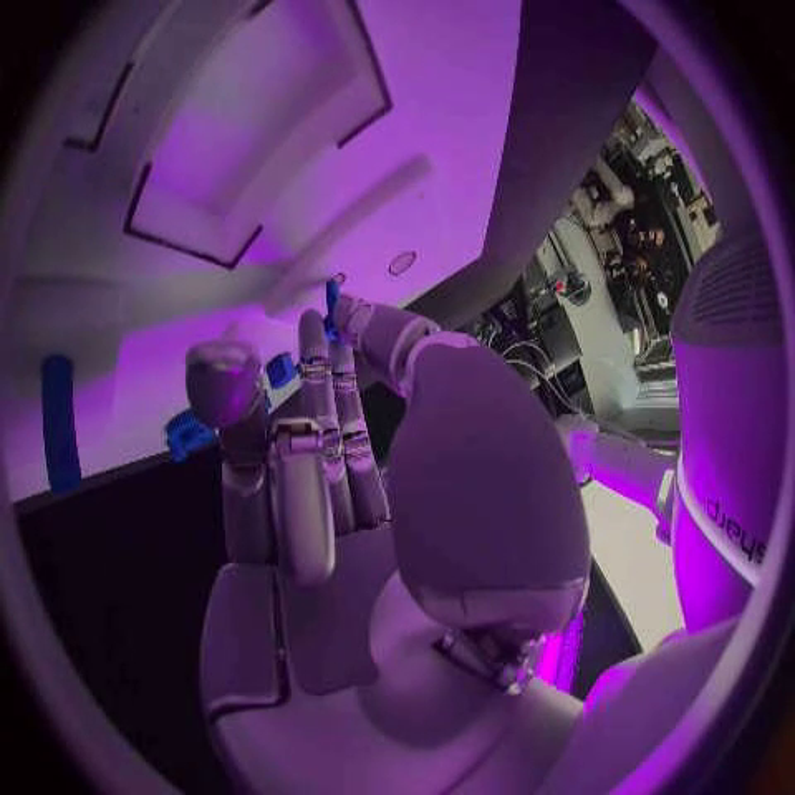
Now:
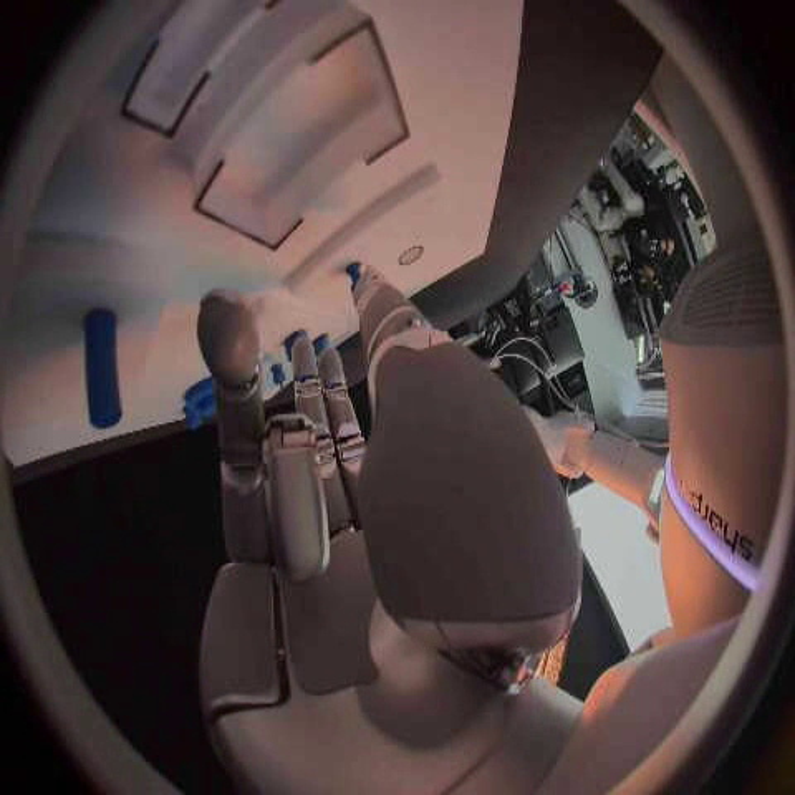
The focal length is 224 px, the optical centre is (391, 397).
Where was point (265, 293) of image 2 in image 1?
[237, 318]
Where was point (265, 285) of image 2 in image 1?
[234, 310]
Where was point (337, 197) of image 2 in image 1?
[308, 199]
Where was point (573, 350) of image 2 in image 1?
[571, 349]
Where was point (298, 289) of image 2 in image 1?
[273, 310]
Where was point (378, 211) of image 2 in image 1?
[360, 212]
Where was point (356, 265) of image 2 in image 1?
[340, 278]
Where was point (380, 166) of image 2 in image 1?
[357, 152]
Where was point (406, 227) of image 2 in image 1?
[395, 231]
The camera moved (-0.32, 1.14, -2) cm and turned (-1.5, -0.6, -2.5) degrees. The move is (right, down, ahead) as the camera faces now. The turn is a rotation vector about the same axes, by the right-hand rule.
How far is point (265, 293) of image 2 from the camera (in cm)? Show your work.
Match in image 1: (237, 318)
Lens distortion: too large to triangulate
Depth by eye ≈ 12.7 cm
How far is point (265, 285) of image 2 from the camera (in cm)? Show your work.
Match in image 1: (234, 310)
Lens distortion: too large to triangulate
Depth by eye ≈ 12.1 cm
